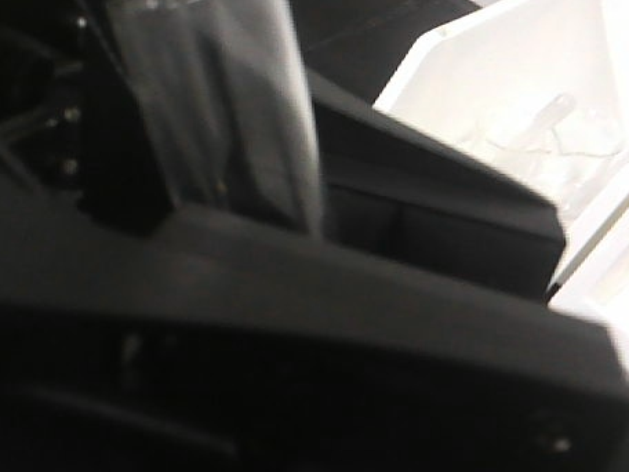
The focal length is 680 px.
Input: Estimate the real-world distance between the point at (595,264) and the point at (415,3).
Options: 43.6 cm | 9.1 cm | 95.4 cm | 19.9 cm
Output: 43.6 cm
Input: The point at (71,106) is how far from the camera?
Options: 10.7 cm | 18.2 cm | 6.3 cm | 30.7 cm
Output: 10.7 cm
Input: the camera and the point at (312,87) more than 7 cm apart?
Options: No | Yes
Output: Yes
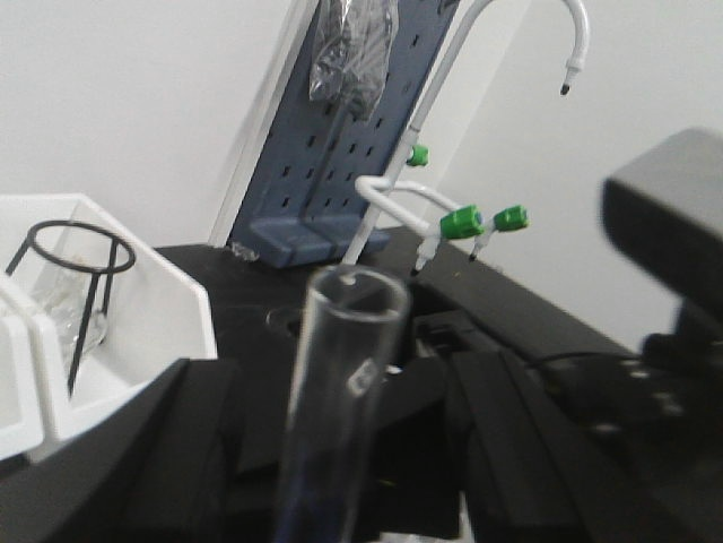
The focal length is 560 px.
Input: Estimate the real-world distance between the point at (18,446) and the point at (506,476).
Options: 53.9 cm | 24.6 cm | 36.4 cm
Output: 36.4 cm
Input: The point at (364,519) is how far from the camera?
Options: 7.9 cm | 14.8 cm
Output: 14.8 cm
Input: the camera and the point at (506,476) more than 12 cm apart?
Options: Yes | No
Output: No
